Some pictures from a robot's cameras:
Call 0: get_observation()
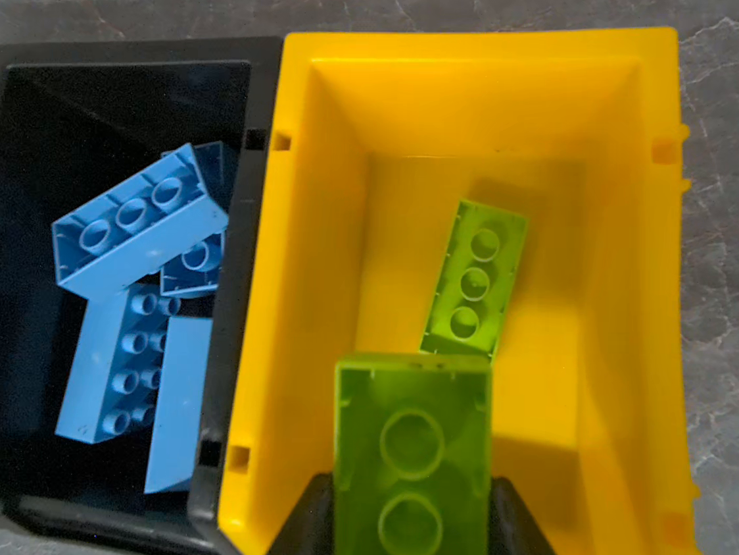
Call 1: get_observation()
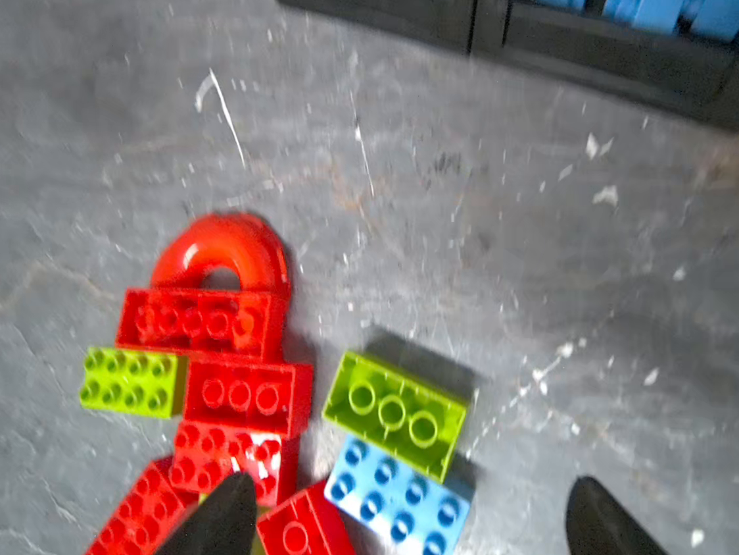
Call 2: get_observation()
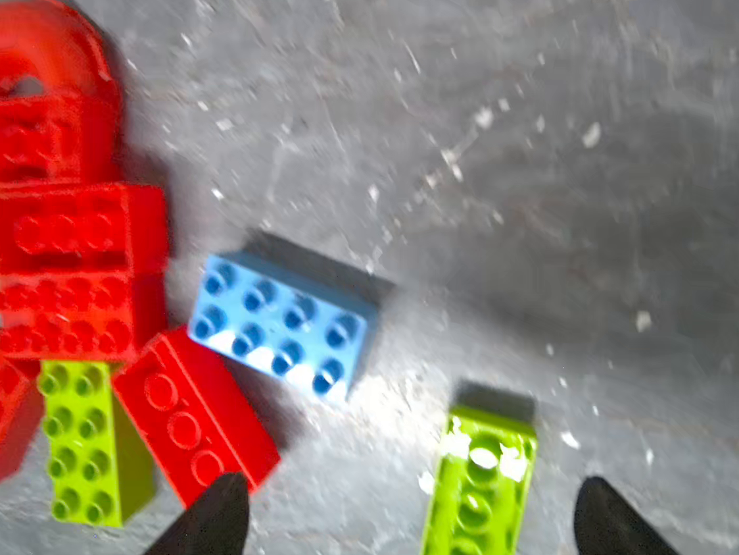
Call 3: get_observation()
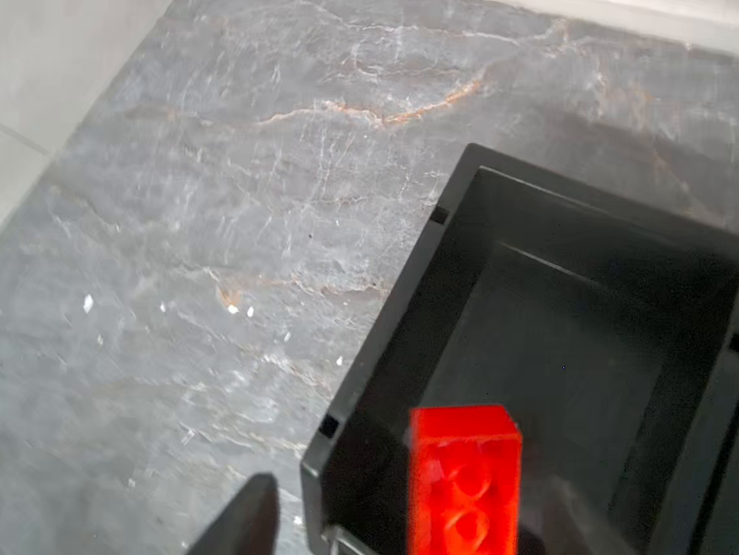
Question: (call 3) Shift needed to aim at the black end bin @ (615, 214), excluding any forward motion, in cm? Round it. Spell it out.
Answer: right by eight centimetres; up by two centimetres

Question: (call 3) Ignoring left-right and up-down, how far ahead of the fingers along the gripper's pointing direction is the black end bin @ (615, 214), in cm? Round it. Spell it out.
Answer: nine centimetres

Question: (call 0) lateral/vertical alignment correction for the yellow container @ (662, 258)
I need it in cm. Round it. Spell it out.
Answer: right by seven centimetres; up by three centimetres

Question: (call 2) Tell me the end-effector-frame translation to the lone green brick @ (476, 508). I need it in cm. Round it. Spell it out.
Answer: right by two centimetres; down by six centimetres; forward by four centimetres

